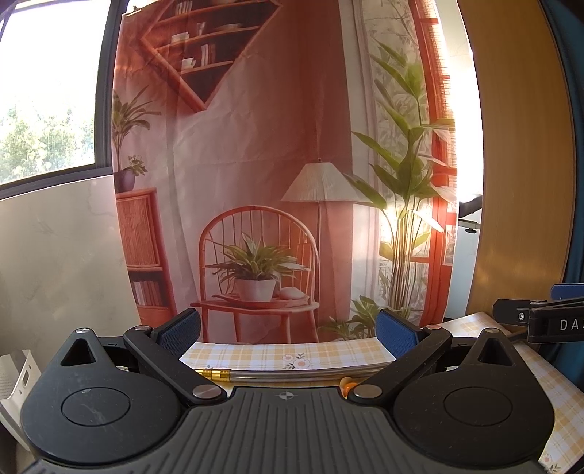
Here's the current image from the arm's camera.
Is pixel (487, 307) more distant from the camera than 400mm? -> Yes
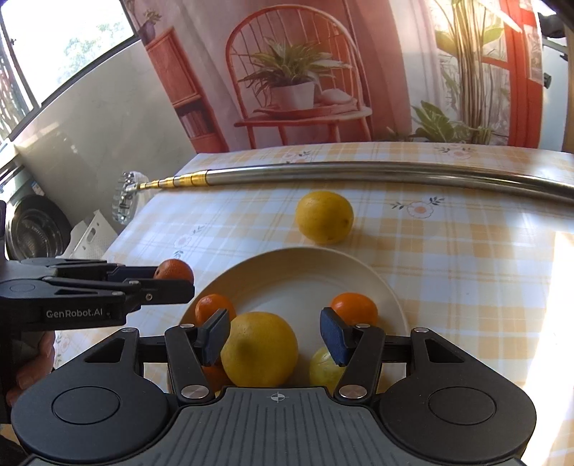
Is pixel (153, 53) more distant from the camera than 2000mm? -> No
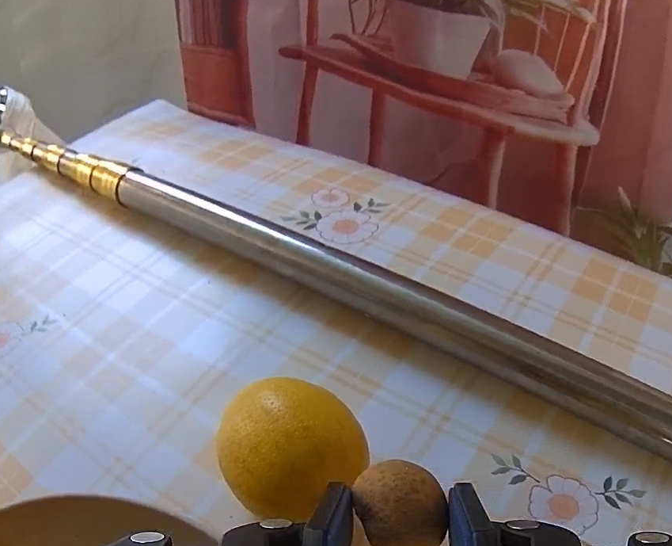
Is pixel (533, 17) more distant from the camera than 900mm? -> No
